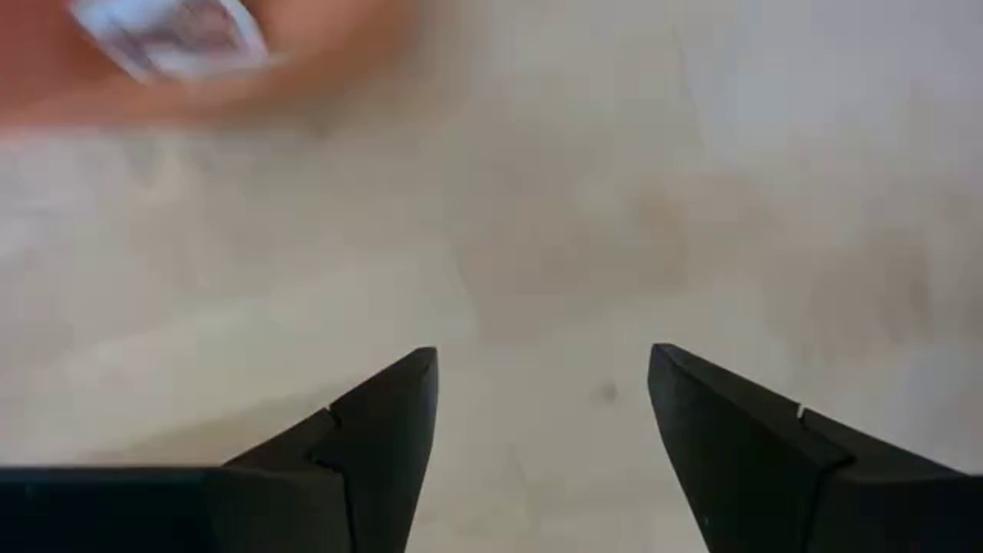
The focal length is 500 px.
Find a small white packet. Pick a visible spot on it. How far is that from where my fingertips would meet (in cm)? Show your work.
Where the fingertips would meet: pixel (541, 363), depth: about 10.9 cm
Small white packet: pixel (172, 39), depth: about 18.2 cm
Forward = object depth - fingertip depth = 18.2 - 10.9 = 7.3 cm
Right of the fingertips: about -12.9 cm
Down from the fingertips: about -10.7 cm
Straight-line distance = sqrt(forward^2 + right^2 + down^2) = sqrt(7.3^2 + (-12.9)^2 + (-10.7)^2) = 18.3 cm
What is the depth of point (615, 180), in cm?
18.6
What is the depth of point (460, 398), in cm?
20.9
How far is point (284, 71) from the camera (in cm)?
18.4
